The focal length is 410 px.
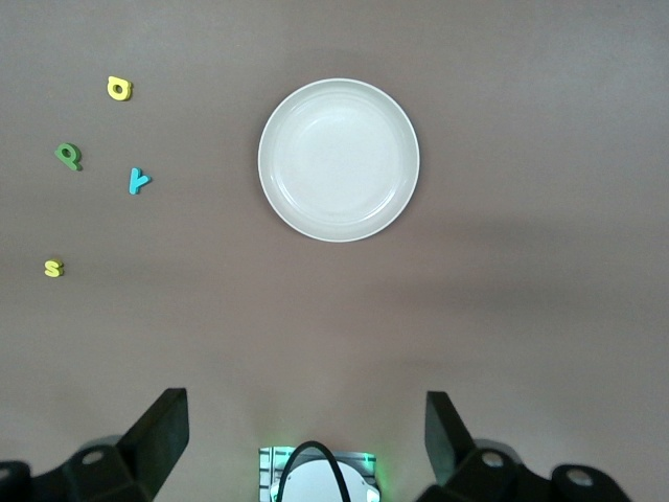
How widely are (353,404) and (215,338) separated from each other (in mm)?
240

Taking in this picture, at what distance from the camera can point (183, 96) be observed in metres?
0.496

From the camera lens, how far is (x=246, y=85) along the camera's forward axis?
49.1cm

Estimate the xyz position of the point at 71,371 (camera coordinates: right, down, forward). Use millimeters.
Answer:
(-419, 188, 633)

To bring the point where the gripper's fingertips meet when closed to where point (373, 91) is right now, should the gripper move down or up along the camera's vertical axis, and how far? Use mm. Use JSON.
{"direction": "up", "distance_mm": 247}

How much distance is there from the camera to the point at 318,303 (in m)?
0.587

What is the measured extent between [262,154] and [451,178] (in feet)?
0.792

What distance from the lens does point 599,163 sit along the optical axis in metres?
0.515

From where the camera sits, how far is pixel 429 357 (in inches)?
24.13

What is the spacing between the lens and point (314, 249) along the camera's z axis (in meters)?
0.559

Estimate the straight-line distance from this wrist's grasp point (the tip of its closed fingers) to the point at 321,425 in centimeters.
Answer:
54.2

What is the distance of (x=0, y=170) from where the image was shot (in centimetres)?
53.0

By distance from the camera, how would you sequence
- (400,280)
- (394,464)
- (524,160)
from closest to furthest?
1. (524,160)
2. (400,280)
3. (394,464)

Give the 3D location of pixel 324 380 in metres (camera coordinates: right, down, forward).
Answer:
(-0.020, 0.199, 0.630)

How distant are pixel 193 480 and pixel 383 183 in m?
0.605

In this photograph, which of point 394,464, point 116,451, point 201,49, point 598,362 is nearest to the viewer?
point 116,451

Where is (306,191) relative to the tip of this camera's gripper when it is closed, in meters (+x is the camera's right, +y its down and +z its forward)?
(-0.029, -0.139, 0.364)

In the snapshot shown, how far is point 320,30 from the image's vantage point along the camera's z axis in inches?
18.53

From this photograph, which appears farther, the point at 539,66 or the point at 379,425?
the point at 379,425

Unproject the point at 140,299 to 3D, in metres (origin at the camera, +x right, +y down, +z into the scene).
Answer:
(-0.288, 0.069, 0.589)

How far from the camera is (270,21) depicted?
1.536 ft

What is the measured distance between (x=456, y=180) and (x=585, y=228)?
192 mm

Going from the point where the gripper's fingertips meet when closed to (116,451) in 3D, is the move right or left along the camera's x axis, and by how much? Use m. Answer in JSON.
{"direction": "left", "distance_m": 0.051}

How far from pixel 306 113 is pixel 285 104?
31 millimetres

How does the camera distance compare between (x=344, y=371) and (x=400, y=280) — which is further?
(x=344, y=371)

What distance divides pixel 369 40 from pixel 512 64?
0.173 m

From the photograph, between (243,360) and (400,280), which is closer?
(400,280)
